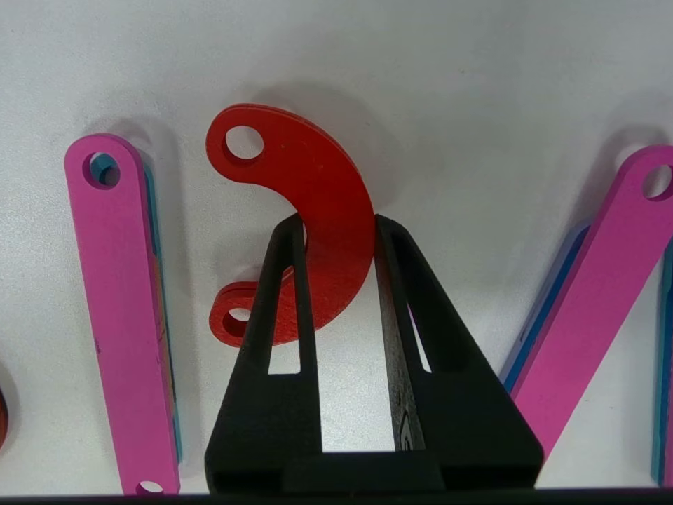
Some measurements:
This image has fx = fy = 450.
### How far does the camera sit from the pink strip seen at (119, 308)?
127 millimeters.

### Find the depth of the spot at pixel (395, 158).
127 millimeters.

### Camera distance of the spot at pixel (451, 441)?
68 millimeters.

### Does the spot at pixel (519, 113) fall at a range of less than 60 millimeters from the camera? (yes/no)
No.

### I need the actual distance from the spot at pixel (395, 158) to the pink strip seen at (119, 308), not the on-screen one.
90 millimeters.

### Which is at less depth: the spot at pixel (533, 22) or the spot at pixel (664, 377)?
The spot at pixel (533, 22).

